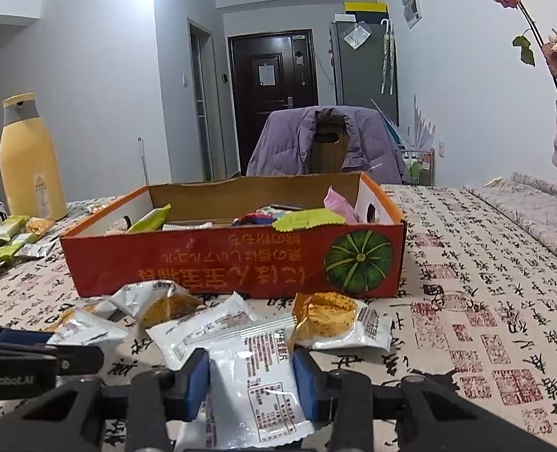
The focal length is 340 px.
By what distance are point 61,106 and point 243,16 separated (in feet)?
9.25

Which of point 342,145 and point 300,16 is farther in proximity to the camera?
point 300,16

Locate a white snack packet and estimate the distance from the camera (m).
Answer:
[259,396], 0.113 m

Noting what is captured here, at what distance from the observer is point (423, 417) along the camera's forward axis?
6.5 cm

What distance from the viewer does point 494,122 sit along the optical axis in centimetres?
110.4

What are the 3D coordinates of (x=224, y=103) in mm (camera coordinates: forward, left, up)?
(4391, 689, 1669)

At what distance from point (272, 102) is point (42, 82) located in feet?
9.84

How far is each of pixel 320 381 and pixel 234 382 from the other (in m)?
0.04

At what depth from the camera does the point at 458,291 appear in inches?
11.45

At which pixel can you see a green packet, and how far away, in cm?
(307, 219), 27.2 cm

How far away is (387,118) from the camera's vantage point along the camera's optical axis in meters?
2.90

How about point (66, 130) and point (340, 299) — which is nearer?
point (340, 299)

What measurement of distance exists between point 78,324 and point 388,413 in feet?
0.66

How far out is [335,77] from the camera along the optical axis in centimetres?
292.0

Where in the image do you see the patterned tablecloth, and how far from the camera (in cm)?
[503,312], 25.1 cm

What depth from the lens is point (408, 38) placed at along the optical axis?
7.102 ft

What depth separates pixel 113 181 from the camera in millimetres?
2889

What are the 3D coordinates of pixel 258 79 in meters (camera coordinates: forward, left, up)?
(4.537, 0.240, 2.074)

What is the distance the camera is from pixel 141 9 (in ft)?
7.78

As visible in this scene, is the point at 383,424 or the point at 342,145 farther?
the point at 342,145
